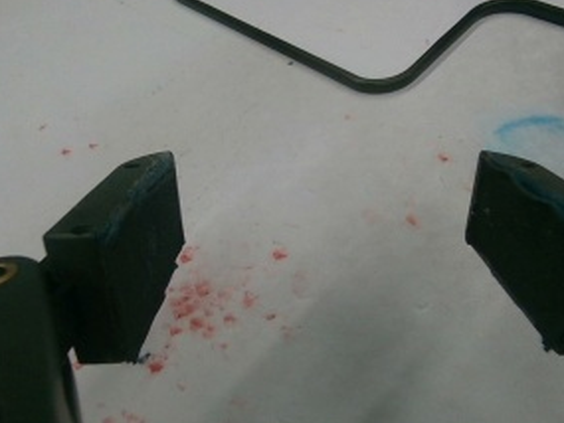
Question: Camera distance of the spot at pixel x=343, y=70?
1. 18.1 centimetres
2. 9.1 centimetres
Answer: 1.

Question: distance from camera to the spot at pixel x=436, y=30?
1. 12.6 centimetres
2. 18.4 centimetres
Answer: 2.

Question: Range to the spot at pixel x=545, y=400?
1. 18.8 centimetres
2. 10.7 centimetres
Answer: 2.

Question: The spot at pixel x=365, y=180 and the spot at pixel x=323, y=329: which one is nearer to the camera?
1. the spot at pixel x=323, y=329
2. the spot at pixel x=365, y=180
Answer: 1.

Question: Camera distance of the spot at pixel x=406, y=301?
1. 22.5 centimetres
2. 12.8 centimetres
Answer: 2.

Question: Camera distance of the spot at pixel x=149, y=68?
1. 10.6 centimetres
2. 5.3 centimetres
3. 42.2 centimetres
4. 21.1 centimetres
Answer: 4.

